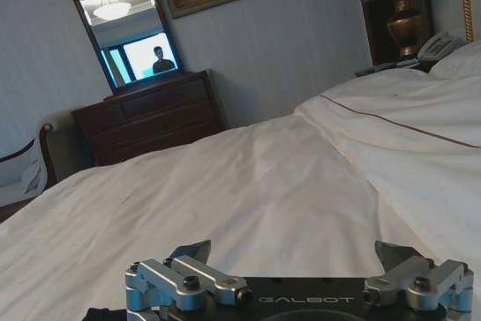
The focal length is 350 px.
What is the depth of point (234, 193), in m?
0.79
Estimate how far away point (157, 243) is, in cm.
66.1
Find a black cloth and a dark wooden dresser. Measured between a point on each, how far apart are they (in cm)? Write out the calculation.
Black cloth: at (162, 65), depth ≈ 322.0 cm
Dark wooden dresser: at (176, 112), depth ≈ 289.4 cm
Offset across the image ≈ 54.2 cm
Depth offset = 322.0 − 289.4 = 32.6 cm
Distance = √(offset across the image² + depth offset²) = √(54.2² + 32.6²) = 63.2 cm
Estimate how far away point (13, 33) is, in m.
3.01
